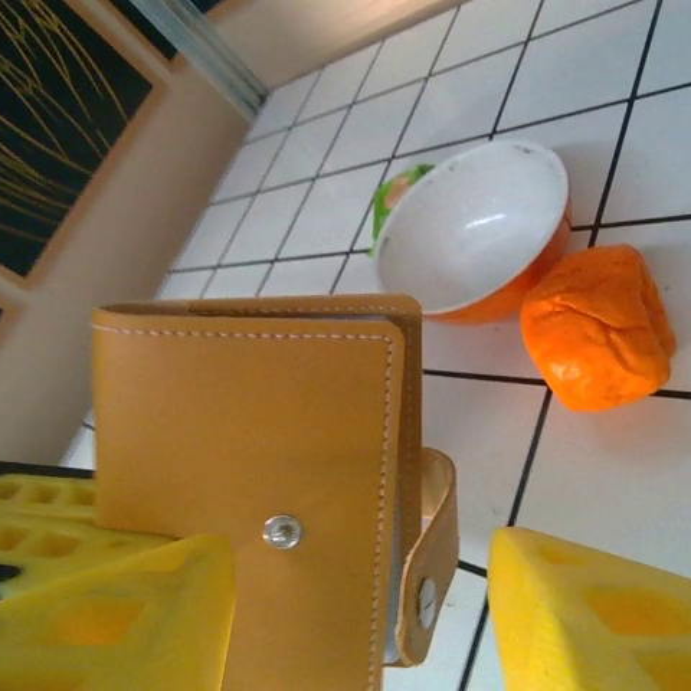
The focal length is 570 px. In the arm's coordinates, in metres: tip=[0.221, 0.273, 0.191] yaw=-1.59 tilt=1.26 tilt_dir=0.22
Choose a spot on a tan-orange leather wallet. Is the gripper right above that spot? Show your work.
Tan-orange leather wallet: at (251, 432)
Where the gripper would land: below the image
Gap right in the image ≈ -0.028 m
Gap up in the image ≈ 0.035 m
Image right, in the arm's axes = (cos(yaw), sin(yaw)) = (cos(-1.59), sin(-1.59)) = (-0.019, -1.000)
Image up, in the arm's axes = (-sin(yaw), cos(yaw)) = (1.000, -0.019)
Move = gap right × image right + gap up × image up = -0.028 × (-0.019, -1.000) + 0.035 × (1.000, -0.019) = (0.036, 0.027) m
Target = tip + move = (0.221, 0.273) + (0.036, 0.027) = (0.257, 0.300) m
Distance to move = √(0.036² + 0.027²) = 0.045 m
Lined up (within 0.02 m)? 0.045 ≥ 0.02, so no
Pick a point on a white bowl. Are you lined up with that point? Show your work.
White bowl: at (475, 222)
Where the gripper would land: below the image
Gap right in the image ≈ -0.010 m
Gap up in the image ≈ 0.252 m
Image right, in the arm's axes = (cos(yaw), sin(yaw)) = (cos(-1.59), sin(-1.59)) = (-0.019, -1.000)
Image up, in the arm's axes = (-sin(yaw), cos(yaw)) = (1.000, -0.019)
Move = gap right × image right + gap up × image up = -0.010 × (-0.019, -1.000) + 0.252 × (1.000, -0.019) = (0.252, 0.005) m
Target = tip + move = (0.221, 0.273) + (0.252, 0.005) = (0.473, 0.278) m
Distance to move = √(0.252² + 0.005²) = 0.252 m
Lined up (within 0.02 m)? 0.252 ≥ 0.02, so no
